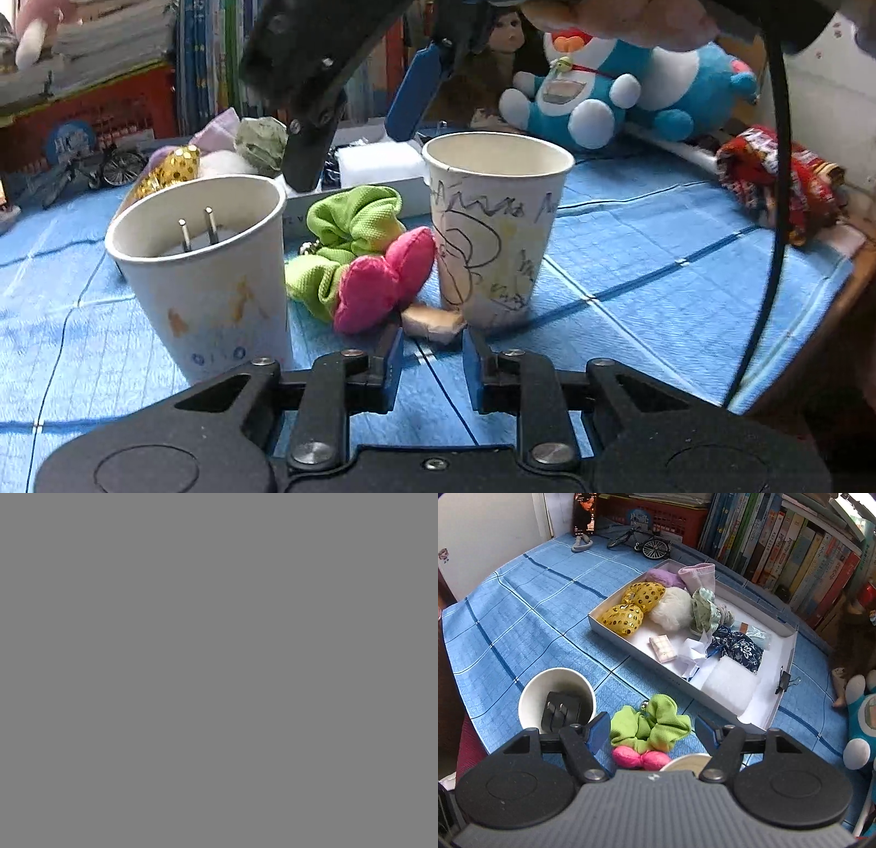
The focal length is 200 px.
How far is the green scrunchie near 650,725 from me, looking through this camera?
Approx. 21.8 centimeters
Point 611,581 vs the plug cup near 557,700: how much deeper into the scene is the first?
Approx. 19.8 centimeters
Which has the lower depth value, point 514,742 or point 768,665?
Point 514,742
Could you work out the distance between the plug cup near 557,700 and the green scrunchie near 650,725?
Approx. 10.3 centimeters
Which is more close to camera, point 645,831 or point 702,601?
Point 645,831
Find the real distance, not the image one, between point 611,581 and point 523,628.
Approx. 19.7 centimeters
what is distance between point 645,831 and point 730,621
Approx. 33.3 centimeters
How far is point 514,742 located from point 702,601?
Approx. 28.2 centimeters
